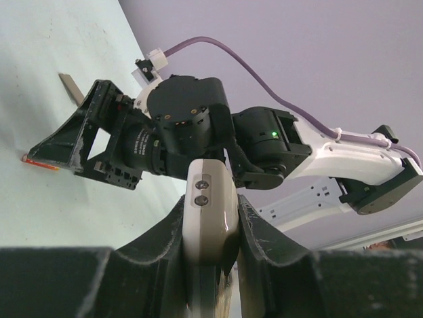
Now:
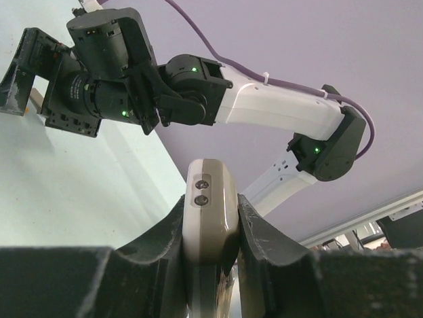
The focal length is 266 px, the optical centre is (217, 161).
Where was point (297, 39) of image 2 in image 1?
[328, 48]
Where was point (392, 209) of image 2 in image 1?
[408, 230]
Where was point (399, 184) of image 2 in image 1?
[417, 205]
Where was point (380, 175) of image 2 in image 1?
hidden
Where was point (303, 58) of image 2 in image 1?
[332, 67]
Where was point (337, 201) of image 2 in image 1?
[351, 215]
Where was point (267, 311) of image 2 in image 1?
on the gripper
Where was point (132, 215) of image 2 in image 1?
[149, 210]
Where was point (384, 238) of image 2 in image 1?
hidden
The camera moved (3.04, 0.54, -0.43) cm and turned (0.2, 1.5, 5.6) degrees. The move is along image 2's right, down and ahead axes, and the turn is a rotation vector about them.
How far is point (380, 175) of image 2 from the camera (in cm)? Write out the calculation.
Match in image 1: hidden, so can't triangulate
Estimated depth ≈ 77.9 cm
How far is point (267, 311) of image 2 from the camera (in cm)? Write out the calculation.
Match in image 1: it moves with the camera, so can't triangulate
Estimated depth ≈ 5.6 cm
